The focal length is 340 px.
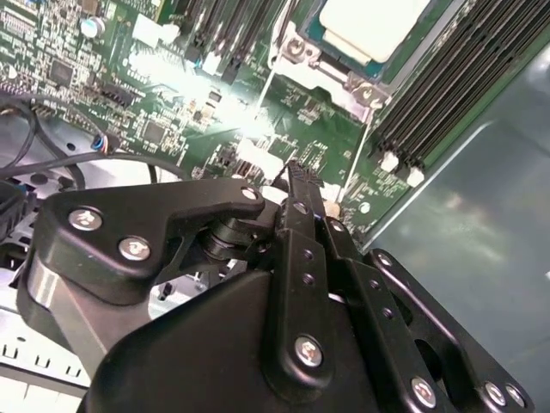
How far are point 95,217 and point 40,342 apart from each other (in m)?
0.180

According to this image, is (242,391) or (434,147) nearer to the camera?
(242,391)

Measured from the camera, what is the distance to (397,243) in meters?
0.221

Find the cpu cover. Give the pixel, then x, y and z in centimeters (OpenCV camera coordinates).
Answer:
(331,77), at (3.1, -6.9, 18.4)

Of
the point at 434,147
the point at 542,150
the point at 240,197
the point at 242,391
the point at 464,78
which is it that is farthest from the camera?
the point at 434,147

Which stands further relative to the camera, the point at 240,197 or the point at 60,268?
the point at 240,197

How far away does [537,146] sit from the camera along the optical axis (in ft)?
0.525

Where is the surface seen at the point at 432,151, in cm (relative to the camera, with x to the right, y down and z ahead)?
(9.9, -3.3, 21.0)

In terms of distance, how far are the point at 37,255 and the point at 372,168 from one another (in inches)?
7.61

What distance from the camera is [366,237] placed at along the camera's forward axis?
251mm

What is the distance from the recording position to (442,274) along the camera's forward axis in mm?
214

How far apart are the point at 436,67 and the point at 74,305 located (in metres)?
0.198

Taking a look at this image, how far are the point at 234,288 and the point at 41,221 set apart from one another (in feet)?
0.136

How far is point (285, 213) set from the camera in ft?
0.379

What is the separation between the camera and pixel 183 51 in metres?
0.184

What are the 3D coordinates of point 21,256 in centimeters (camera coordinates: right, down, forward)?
(-14.9, 3.1, 19.9)

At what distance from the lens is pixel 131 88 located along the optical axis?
0.641 ft

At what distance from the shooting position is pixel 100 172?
242 mm
